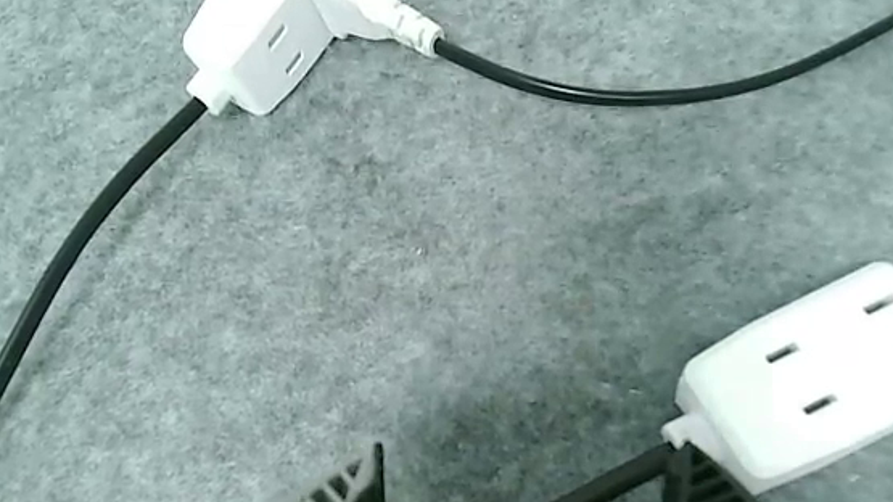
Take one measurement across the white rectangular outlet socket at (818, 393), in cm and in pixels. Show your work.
True size ~ 2.9 cm
Endpoints: (776, 309), (849, 455)
Size in pixels = sqrt((849 - 776)**2 + (455 - 309)**2) = 163 px
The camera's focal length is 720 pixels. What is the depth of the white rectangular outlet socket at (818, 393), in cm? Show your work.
Distance = focal length * true size / size in pixels = 720 * 2.9 / 163 = 12.8 cm
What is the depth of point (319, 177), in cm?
18.0
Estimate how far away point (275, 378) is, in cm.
16.9
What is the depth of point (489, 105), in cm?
17.4
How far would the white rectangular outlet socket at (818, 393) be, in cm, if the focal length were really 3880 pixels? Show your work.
Distance = focal length * true size / size in pixels = 3880 * 2.9 / 163 = 69.0 cm
